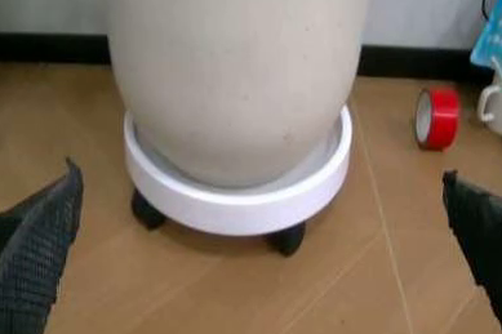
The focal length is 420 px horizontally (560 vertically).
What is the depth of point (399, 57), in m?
1.053
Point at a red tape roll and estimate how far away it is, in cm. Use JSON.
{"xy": [436, 107], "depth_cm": 82.0}
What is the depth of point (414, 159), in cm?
85.2
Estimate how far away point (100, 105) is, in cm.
99.8
